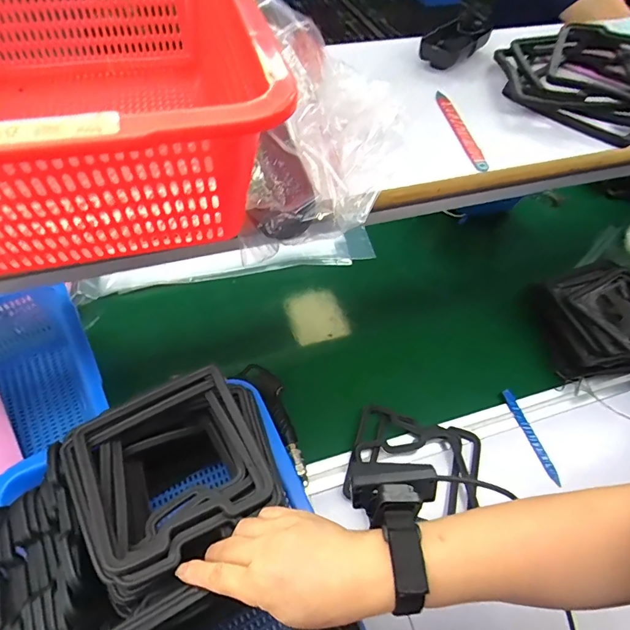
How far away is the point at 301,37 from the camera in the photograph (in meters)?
0.34

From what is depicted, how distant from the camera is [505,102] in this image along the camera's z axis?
17.91 inches

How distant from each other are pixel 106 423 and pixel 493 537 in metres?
0.35

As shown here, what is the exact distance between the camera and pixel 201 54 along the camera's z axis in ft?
1.49

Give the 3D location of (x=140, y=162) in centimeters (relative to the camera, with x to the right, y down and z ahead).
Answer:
(-9.4, -8.2, 22.5)

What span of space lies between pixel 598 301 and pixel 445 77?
1.505 feet

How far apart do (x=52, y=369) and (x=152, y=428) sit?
318 millimetres

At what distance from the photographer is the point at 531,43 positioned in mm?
519

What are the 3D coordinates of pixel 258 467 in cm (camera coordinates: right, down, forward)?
(-5.3, 14.4, 39.6)

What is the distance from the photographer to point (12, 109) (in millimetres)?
411

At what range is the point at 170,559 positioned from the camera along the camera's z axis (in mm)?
335

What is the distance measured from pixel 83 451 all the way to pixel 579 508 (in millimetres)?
417

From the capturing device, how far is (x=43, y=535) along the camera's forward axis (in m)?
0.40

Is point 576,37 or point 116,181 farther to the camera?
point 576,37

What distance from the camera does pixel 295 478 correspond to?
469 mm

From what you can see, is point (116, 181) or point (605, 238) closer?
point (116, 181)

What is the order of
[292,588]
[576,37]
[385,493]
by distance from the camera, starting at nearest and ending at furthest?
[292,588] → [385,493] → [576,37]

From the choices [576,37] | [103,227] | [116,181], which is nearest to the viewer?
[116,181]

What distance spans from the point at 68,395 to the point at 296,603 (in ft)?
1.67

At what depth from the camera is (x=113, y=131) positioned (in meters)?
0.19

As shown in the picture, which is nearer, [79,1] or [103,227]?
[103,227]

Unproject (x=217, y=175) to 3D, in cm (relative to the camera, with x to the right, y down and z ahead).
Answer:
(-5.8, -8.3, 24.8)

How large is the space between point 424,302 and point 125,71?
803 millimetres
